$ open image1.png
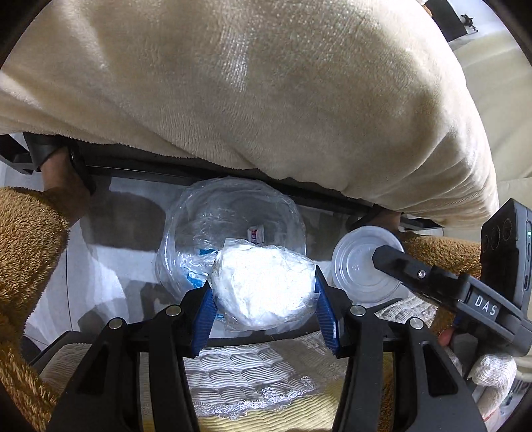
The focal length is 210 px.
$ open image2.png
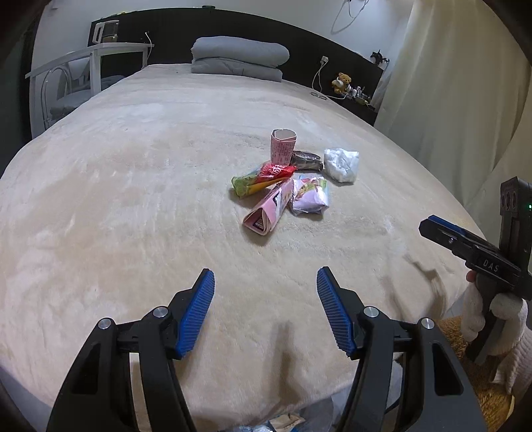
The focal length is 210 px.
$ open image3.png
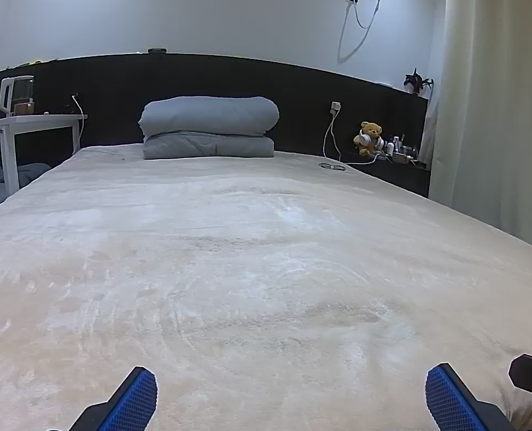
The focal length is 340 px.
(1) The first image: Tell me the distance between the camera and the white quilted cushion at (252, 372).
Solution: 0.257 meters
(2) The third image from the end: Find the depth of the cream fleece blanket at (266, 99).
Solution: 0.082 meters
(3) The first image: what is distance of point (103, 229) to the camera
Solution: 0.345 meters
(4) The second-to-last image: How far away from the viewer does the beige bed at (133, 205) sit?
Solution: 0.181 meters
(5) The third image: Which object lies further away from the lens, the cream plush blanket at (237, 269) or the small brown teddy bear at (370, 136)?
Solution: The small brown teddy bear
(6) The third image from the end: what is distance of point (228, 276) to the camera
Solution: 0.094 meters
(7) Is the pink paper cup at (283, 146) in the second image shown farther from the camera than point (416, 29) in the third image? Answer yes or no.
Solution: No
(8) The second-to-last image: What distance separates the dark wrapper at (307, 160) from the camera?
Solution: 0.293 meters
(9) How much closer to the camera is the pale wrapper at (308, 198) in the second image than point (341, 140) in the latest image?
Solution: 2.010 meters
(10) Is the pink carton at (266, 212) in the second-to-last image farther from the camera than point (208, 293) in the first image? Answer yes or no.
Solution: Yes
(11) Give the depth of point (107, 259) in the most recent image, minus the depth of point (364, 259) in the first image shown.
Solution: 0.266 meters
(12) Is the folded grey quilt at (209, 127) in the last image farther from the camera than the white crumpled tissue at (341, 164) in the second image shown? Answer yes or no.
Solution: Yes
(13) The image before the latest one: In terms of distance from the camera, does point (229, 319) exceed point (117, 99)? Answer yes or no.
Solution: No
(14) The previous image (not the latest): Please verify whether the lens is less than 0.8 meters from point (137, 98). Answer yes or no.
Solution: Yes
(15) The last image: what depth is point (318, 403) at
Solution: 0.234 meters
